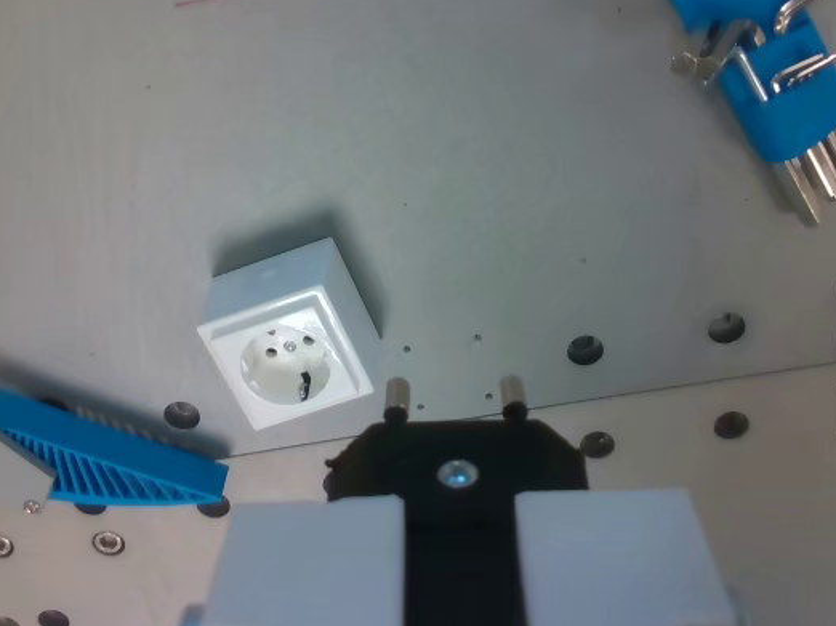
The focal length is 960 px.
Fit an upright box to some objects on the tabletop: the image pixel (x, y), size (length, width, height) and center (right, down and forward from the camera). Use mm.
white power socket: [292, 335]; [61, 58, 48]; [-54, 6, 432] mm

